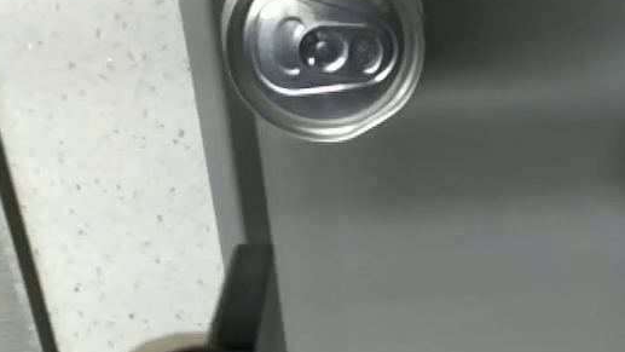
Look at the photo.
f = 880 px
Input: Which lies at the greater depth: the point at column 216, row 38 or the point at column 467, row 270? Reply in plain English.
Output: The point at column 467, row 270 is farther.
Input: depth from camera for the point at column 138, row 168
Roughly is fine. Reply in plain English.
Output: 0.38 metres.
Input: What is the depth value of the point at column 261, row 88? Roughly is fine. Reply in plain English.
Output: I'd estimate 0.25 metres.
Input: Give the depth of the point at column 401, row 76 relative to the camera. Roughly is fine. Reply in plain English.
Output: That's 0.24 metres.
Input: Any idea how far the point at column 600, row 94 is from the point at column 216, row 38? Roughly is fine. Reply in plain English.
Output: Around 0.16 metres.
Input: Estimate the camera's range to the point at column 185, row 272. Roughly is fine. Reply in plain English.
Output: Around 0.40 metres.
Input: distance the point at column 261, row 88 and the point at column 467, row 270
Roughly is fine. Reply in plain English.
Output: About 0.18 metres, straight-line.
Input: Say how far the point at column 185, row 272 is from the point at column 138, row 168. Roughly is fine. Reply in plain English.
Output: Approximately 0.05 metres.
